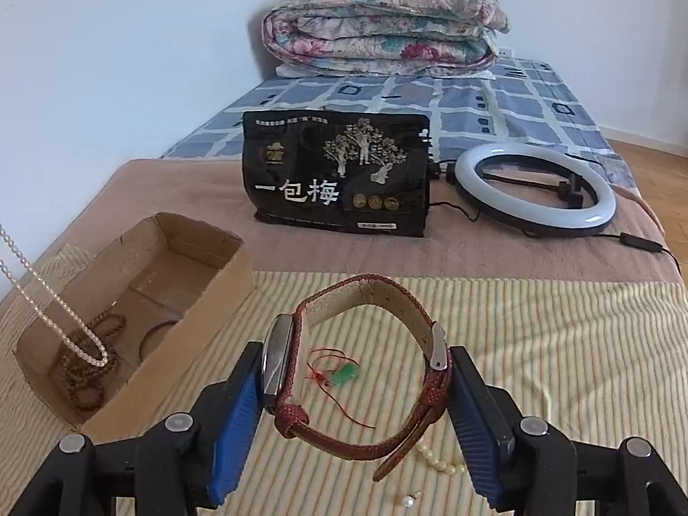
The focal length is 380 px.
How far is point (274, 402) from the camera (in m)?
0.098
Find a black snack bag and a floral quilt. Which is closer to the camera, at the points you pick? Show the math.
Black snack bag: at (339, 171), depth ≈ 44.7 cm
Floral quilt: at (387, 24), depth ≈ 97.0 cm
Comparison: 44.7 < 97.0
Answer: black snack bag
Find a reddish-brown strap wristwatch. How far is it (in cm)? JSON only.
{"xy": [288, 341], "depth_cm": 11.4}
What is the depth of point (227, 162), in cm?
65.3
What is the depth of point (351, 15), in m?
0.969
